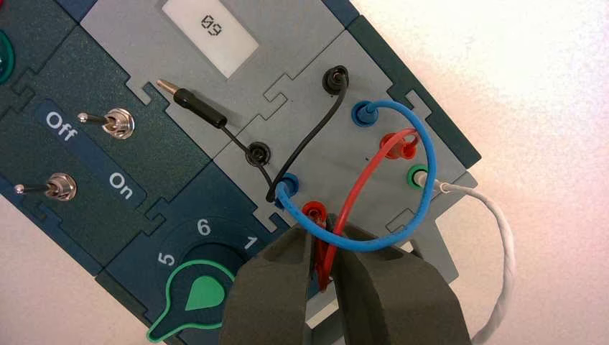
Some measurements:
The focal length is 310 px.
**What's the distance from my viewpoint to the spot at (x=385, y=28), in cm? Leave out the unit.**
23.5

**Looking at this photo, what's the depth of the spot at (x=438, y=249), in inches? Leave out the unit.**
7.0

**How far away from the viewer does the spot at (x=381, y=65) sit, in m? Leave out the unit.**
0.159

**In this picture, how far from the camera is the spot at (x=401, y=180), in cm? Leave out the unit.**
17.0

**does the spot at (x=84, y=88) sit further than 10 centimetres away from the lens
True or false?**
True.

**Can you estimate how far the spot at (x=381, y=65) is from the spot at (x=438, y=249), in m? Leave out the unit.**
0.108

